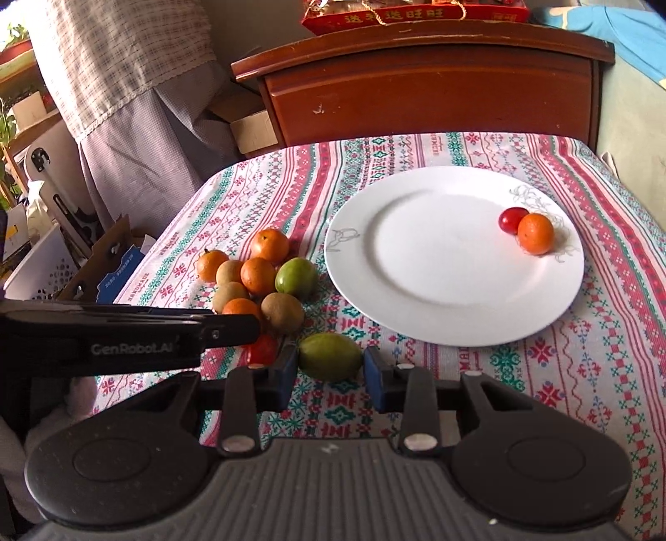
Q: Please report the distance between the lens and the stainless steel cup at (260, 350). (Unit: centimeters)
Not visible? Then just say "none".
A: none
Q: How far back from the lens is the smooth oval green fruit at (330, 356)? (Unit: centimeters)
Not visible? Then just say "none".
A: 14.1 cm.
